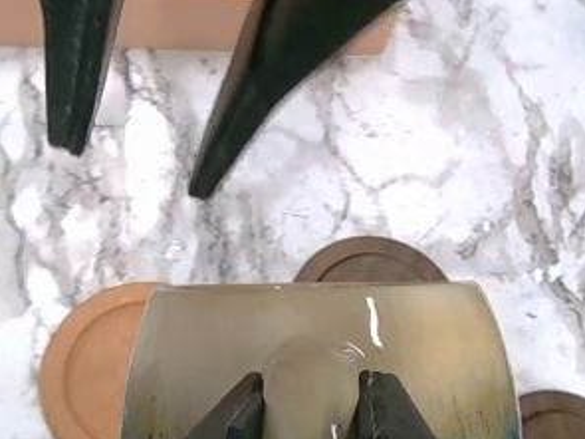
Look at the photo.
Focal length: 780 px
Operator: Find the distance between the point at 280,76 and the camera.
Robot: 14.4 centimeters
Operator: Who's farther from the camera here, the point at 106,277 or the point at 552,138?
Robot: the point at 552,138
Operator: How far is it from the point at 348,0 over to the point at 280,76?
Robot: 2.2 centimeters
Operator: i need the depth for the point at 137,183
Robot: 39.5 centimeters
Operator: I'd like the distance from the camera to the point at 348,0.
Robot: 12.7 centimeters
Operator: Identify the one closer to the camera: the point at 133,199 or the point at 274,12.
Robot: the point at 274,12
Operator: Could you work out the distance between the point at 106,277 and the point at 552,138?
Robot: 26.2 centimeters
Operator: Estimate how far the point at 133,199 lies from the point at 137,183 in the physical scene.
Robot: 0.9 centimeters
